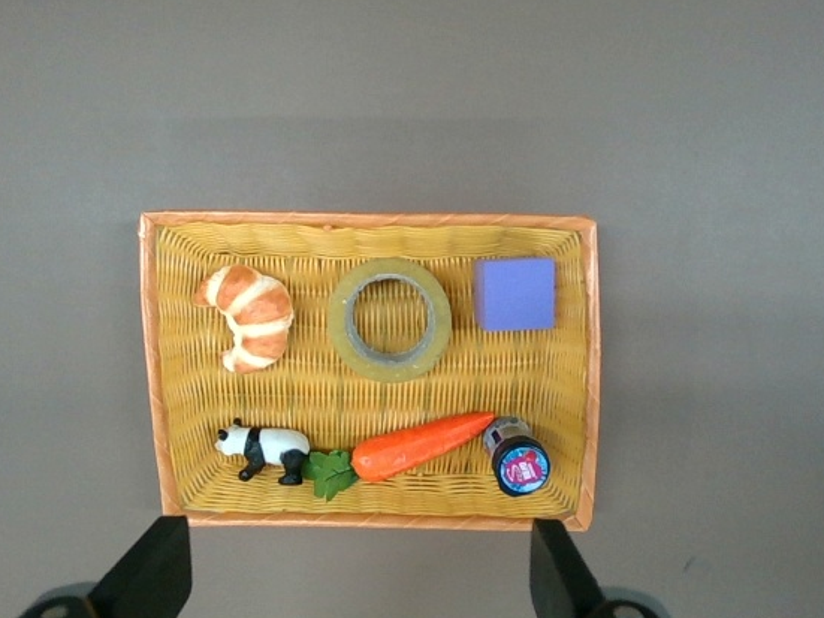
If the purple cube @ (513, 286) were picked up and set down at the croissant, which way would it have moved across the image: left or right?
left
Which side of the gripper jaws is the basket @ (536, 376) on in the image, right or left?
right
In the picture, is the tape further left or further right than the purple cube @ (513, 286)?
left
